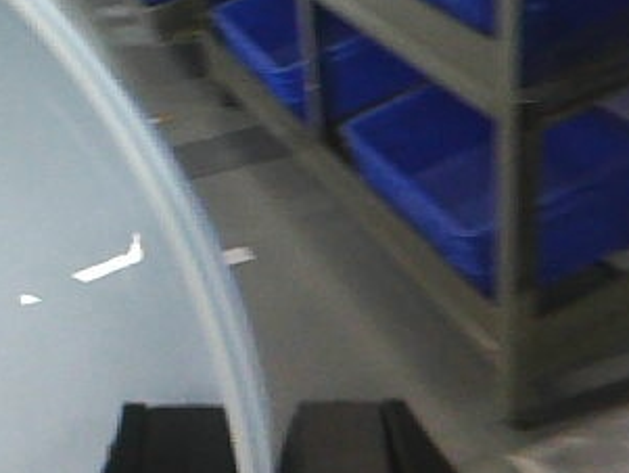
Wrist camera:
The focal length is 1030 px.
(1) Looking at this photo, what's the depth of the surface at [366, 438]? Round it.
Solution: 11 cm
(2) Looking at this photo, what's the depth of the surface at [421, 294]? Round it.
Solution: 186 cm
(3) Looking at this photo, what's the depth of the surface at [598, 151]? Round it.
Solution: 167 cm
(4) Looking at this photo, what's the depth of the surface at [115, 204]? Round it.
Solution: 14 cm
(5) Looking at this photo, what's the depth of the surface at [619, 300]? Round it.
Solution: 156 cm
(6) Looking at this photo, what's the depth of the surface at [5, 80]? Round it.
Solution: 14 cm
